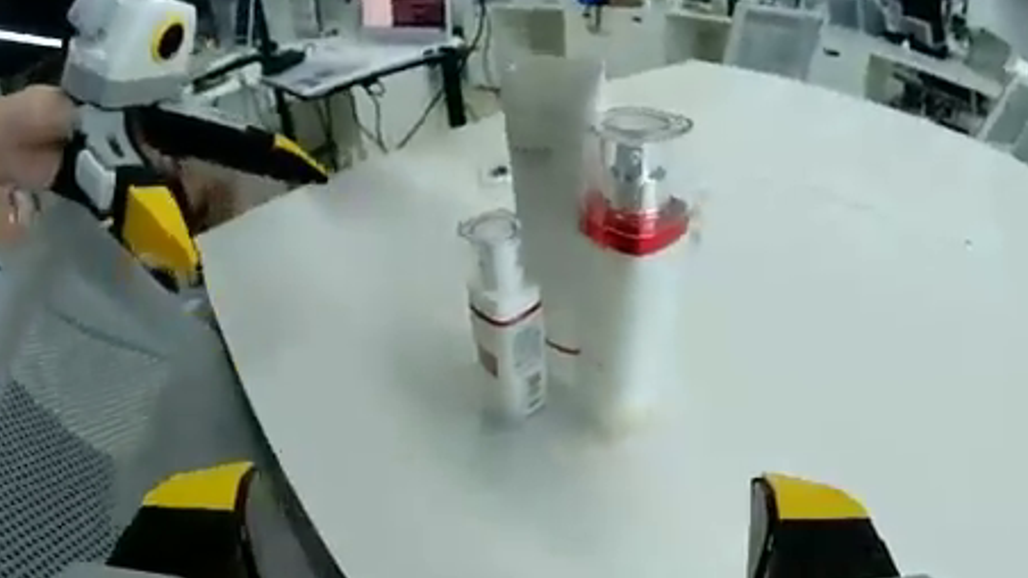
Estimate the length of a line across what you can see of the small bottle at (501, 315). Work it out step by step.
Actual span ≈ 3.3 cm
Edge pixels: (471, 320), (540, 310)
Apparent span = sqrt((540 - 471)^2 + (320 - 310)^2) = 70 px
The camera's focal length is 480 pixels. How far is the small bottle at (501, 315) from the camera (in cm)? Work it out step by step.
Distance = focal length * actual span / apparent span = 480 * 3.3 / 70 = 22.6 cm
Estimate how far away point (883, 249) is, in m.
0.354
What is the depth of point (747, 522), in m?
0.186
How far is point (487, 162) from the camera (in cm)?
59.9
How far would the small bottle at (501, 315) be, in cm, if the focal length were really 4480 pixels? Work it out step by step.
Distance = focal length * actual span / apparent span = 4480 * 3.3 / 70 = 211.2 cm
